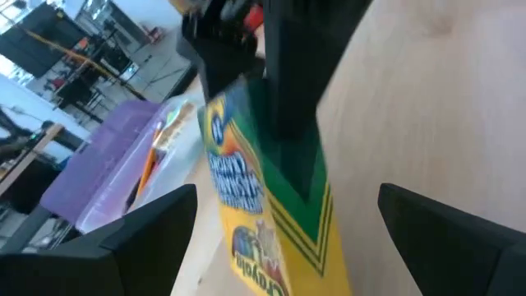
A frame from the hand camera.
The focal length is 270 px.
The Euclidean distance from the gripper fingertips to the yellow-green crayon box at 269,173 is 1.7 cm.
